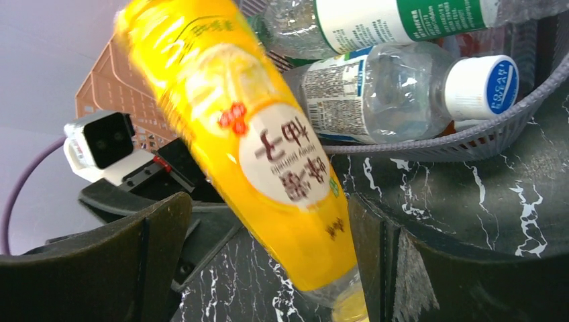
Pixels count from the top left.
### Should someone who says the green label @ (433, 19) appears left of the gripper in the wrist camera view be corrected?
yes

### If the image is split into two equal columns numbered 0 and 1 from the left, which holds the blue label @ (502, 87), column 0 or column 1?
column 1

